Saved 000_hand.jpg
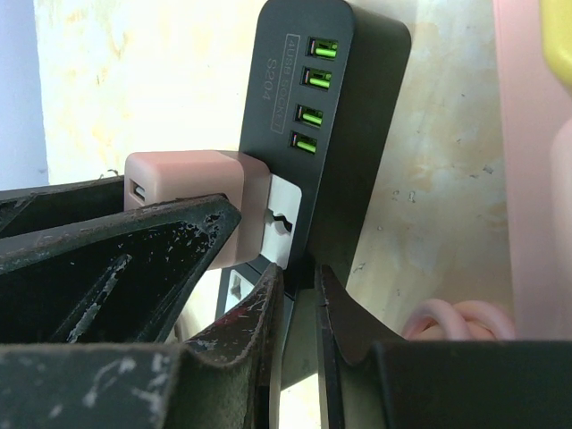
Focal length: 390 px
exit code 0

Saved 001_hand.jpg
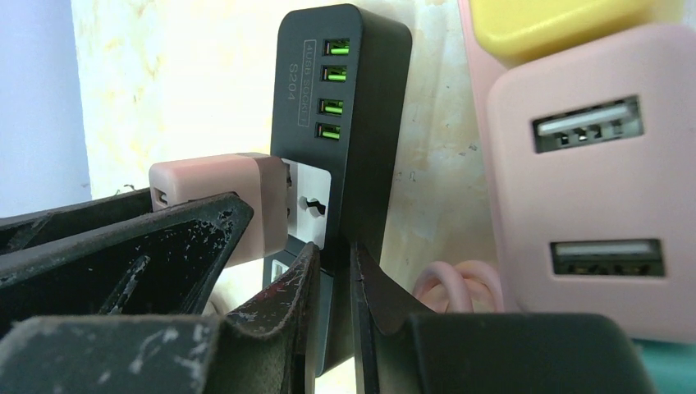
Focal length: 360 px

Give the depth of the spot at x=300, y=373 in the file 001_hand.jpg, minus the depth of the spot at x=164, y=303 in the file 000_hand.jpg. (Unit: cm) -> -5.5
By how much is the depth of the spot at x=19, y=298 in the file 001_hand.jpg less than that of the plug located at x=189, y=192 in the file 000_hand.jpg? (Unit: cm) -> 3.9
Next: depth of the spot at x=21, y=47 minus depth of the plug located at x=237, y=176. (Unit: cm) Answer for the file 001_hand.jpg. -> 33.9
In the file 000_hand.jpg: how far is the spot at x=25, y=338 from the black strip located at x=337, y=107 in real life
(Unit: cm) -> 10.7
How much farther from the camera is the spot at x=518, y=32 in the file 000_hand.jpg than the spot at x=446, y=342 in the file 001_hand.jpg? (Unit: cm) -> 4.9
